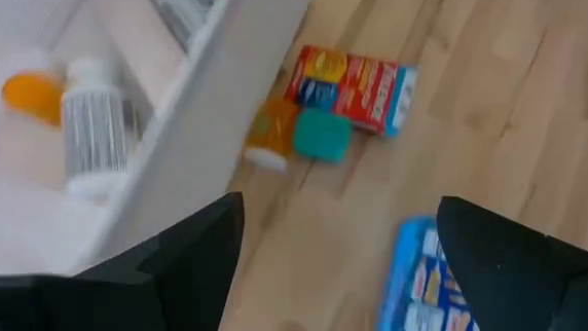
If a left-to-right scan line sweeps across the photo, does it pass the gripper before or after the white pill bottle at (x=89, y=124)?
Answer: after
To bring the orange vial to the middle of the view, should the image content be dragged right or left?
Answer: right
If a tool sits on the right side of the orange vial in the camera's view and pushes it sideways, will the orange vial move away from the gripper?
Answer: yes
